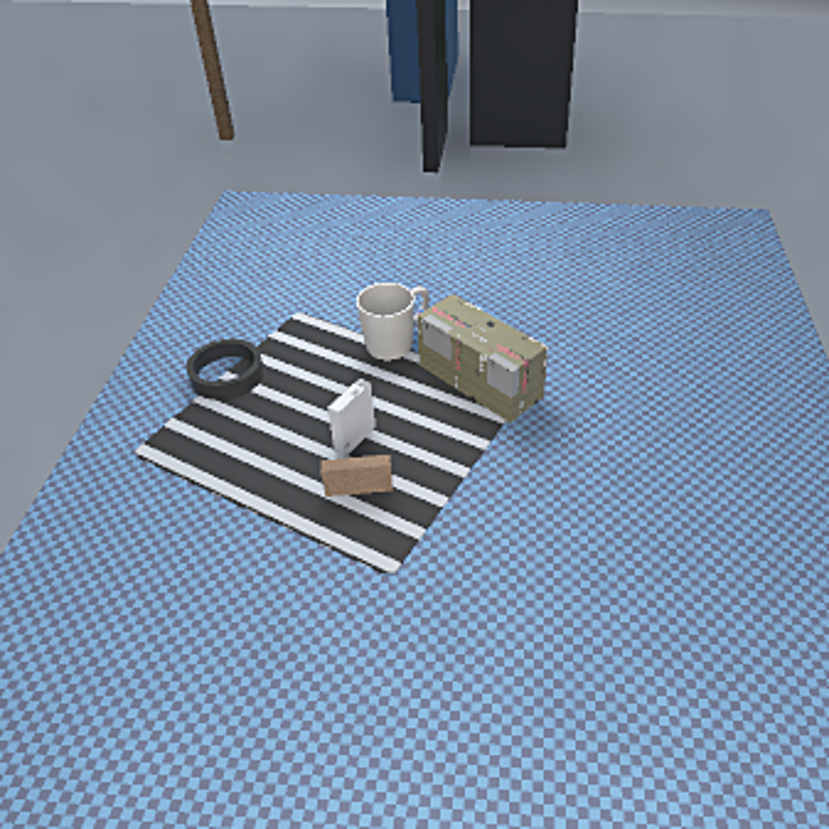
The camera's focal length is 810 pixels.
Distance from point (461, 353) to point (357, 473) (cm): 20.1
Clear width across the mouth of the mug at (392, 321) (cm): 6.9
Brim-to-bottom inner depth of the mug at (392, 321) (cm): 7.1
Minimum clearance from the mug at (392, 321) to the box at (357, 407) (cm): 11.3
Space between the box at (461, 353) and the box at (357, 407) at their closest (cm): 11.6
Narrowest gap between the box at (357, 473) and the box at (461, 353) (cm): 15.8
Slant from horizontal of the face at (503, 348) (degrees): 1
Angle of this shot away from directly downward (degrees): 47
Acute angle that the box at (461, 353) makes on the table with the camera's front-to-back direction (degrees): 41
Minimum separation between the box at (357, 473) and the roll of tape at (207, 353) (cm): 19.3
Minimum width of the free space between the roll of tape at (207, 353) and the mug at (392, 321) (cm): 13.1
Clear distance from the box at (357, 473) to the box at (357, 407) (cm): 4.1
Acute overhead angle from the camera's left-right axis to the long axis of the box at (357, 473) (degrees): 4
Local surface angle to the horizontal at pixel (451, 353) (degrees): 89
